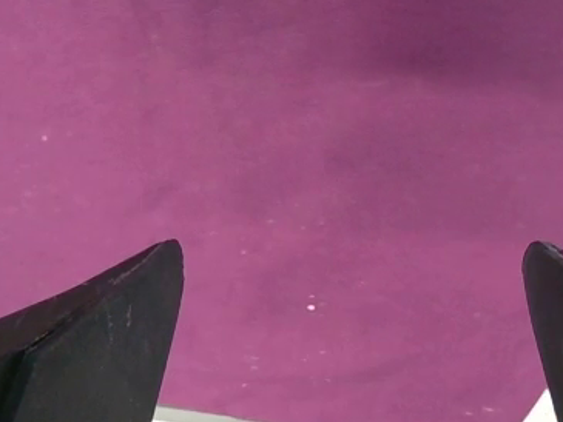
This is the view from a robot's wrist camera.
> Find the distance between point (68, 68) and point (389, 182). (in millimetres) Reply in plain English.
Point (68, 68) and point (389, 182) sit about 111 mm from each other.
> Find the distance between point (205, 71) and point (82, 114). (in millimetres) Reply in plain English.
Point (205, 71) and point (82, 114) sit about 49 mm from each other.
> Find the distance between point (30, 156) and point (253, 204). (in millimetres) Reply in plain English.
Point (30, 156) and point (253, 204) sit about 83 mm from each other.
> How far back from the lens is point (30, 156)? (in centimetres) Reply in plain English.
Point (30, 156) has a depth from the camera of 23.0 cm.
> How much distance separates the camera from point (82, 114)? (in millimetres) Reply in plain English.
The camera is separated from point (82, 114) by 212 mm.
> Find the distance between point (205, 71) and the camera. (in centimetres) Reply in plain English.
From the viewpoint of this photo, point (205, 71) is 19.1 cm away.
